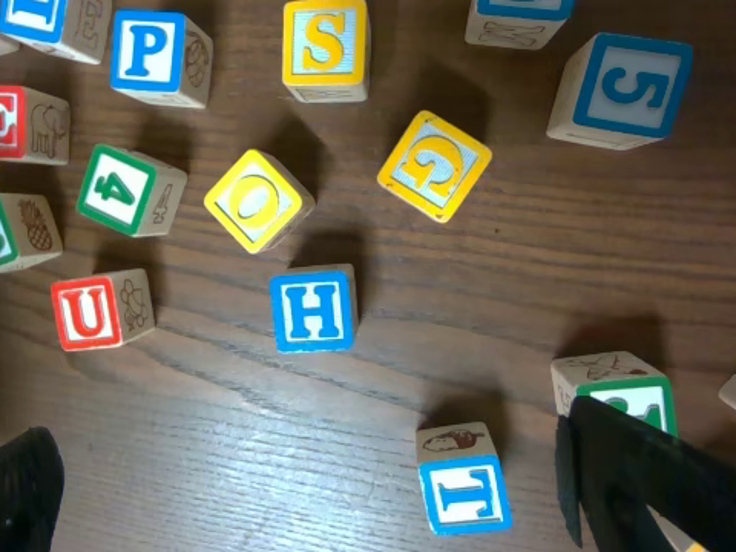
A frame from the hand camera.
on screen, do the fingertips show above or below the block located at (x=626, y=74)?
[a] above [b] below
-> [b]
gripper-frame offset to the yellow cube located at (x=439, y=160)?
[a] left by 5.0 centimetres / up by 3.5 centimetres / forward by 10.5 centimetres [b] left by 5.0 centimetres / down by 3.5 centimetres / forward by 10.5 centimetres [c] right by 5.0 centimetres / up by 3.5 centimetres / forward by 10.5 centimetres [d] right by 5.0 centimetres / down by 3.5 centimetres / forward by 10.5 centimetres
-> [c]
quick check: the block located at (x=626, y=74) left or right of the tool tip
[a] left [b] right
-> [b]
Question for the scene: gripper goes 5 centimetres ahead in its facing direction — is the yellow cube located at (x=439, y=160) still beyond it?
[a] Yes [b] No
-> [a]
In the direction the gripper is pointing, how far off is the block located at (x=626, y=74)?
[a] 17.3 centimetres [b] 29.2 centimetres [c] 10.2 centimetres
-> [c]
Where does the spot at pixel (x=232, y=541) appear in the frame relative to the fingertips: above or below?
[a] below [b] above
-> [a]
